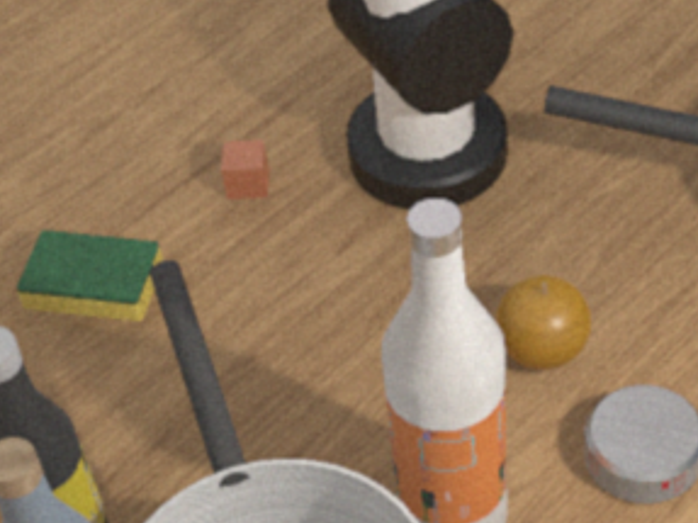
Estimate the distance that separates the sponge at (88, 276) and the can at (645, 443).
456 mm
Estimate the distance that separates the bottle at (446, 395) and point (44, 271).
440 mm
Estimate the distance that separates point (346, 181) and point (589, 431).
346 mm
